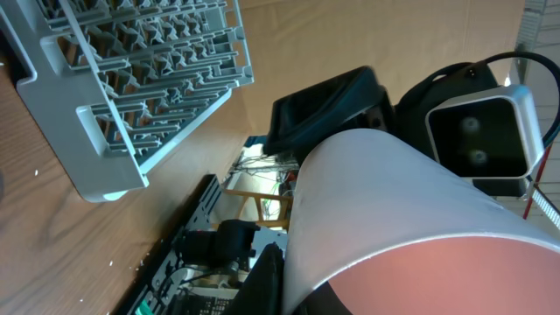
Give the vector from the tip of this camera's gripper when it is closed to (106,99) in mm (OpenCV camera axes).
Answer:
(-183, -95, 199)

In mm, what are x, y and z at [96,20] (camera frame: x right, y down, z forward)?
(-209, -155, 317)

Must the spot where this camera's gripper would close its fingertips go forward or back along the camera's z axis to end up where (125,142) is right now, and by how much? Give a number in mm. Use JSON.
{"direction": "forward", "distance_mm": 221}

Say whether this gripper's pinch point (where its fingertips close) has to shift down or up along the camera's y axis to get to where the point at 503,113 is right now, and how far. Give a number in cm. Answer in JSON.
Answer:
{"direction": "up", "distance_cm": 5.5}

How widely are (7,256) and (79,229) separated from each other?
77 mm

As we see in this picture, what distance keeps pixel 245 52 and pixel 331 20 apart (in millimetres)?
261

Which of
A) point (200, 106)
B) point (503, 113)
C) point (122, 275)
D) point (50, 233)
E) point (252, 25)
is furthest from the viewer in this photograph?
point (252, 25)

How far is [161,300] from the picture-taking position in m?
0.477

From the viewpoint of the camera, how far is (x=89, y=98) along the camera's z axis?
296mm

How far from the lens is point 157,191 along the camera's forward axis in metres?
0.511

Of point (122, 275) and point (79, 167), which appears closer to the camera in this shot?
point (79, 167)

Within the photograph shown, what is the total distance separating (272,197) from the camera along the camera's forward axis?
253.4cm

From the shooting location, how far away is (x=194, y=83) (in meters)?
0.600

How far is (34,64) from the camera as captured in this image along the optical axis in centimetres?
28.5

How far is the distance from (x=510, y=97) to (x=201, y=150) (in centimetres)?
61.7

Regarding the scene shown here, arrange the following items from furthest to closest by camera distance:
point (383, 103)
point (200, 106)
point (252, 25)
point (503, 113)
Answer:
1. point (252, 25)
2. point (200, 106)
3. point (383, 103)
4. point (503, 113)

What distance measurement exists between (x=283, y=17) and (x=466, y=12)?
18.82 inches

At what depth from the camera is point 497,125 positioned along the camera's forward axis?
5.41 inches

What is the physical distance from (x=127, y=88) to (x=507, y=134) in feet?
1.572

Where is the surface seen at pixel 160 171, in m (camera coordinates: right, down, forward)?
(-0.224, 0.024, 0.523)

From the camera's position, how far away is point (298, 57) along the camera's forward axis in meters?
0.851

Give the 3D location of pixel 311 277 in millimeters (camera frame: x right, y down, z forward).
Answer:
(7, 28, 66)

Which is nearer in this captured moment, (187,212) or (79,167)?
(79,167)

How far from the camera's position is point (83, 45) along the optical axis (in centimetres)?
27.1

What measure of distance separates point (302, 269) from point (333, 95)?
0.100 m

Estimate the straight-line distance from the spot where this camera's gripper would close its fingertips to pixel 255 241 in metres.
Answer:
0.420
